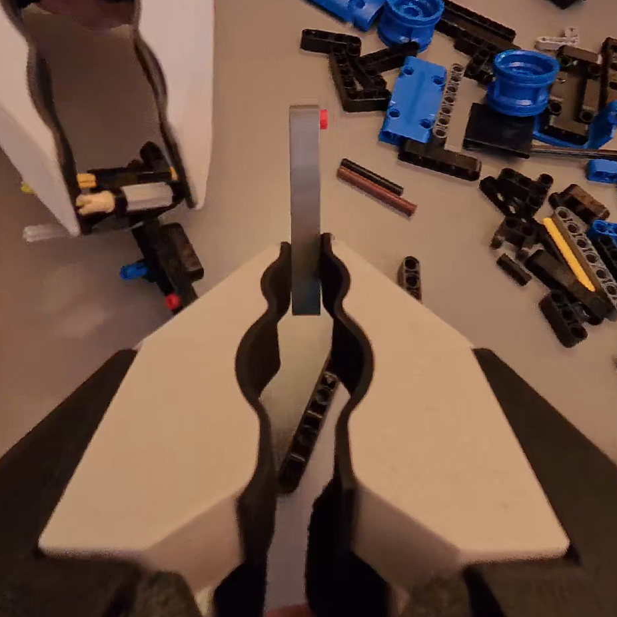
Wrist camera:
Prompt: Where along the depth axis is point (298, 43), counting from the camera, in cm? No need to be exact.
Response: 28 cm

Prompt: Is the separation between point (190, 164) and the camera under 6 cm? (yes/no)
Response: no

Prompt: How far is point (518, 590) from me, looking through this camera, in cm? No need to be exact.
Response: 6 cm

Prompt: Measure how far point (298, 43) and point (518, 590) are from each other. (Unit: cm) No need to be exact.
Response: 28 cm

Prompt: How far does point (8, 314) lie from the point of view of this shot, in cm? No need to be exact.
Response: 20 cm

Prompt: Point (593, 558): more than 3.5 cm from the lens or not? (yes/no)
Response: yes

